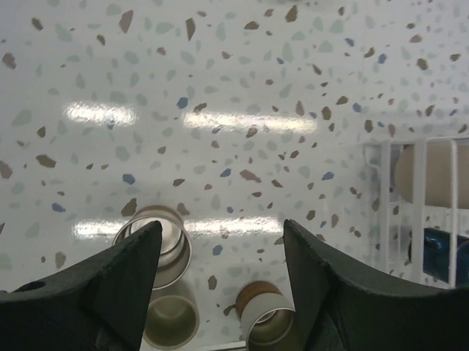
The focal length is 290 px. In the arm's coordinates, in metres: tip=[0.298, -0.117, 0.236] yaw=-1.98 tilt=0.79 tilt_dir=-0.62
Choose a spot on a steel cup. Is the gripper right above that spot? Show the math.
Steel cup: pixel (172, 245)
Spot straight below the gripper: (193, 183)
Offset right in the picture ≈ -0.026 m
Offset up in the picture ≈ -0.078 m
Picture right, in the arm's axes = (cos(yaw), sin(yaw)) = (cos(-1.98), sin(-1.98)) = (-0.398, -0.917)
Picture up, in the arm's axes = (-sin(yaw), cos(yaw)) = (0.917, -0.398)
Move = offset right · picture right + offset up · picture up = -0.026 · (-0.398, -0.917) + (-0.078) · (0.917, -0.398) = (-0.061, 0.055) m
New position = tip + move = (0.298, -0.117) + (-0.061, 0.055) = (0.237, -0.062) m
Length of the move = √((-0.061)² + 0.055²) = 0.082 m
Lined up (within 0.02 m)? 0.082 ≥ 0.02, so no
